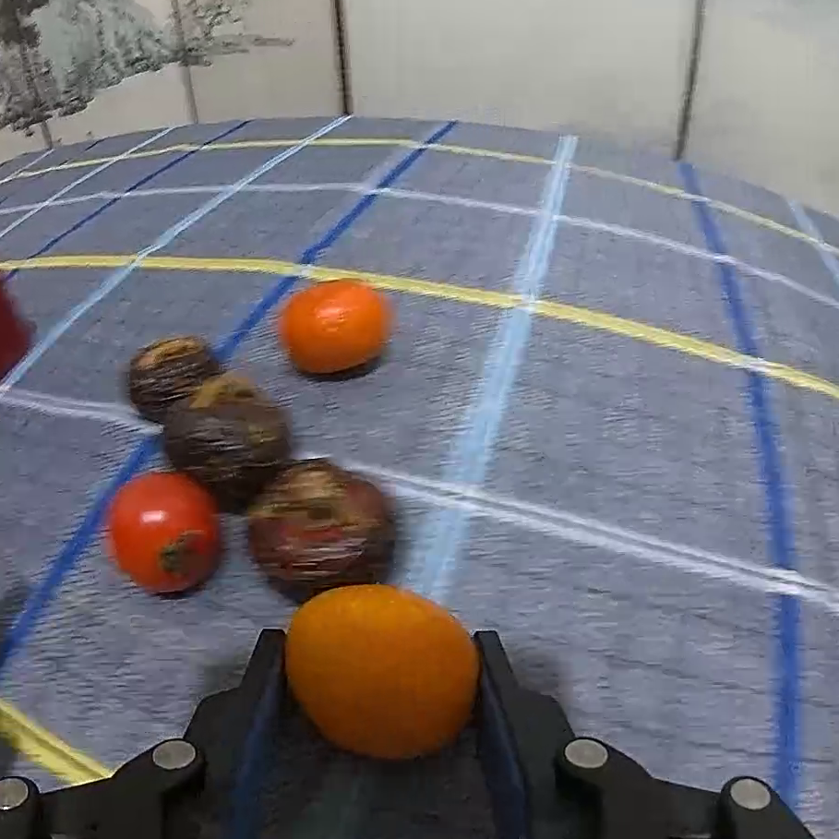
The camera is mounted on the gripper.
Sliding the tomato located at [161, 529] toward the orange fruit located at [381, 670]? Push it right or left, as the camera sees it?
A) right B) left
A
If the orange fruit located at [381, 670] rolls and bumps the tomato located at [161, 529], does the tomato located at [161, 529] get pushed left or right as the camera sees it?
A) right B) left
B
